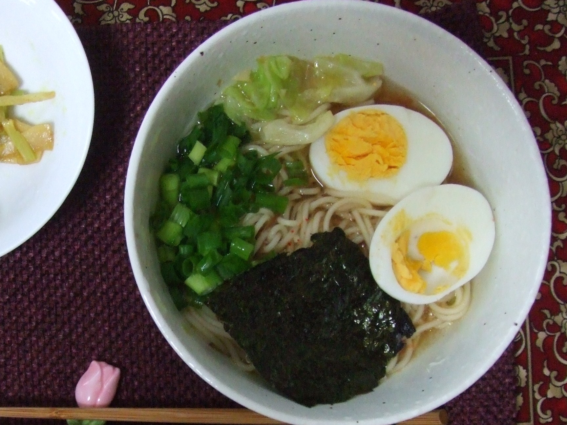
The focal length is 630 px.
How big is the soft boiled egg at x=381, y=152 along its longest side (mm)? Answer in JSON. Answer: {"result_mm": 58}
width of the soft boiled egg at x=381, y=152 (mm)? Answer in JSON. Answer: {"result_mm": 40}
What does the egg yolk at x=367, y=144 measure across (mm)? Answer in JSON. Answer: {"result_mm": 28}
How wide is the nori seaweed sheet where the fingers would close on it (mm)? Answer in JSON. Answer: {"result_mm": 66}
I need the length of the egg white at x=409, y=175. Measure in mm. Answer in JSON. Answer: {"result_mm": 56}
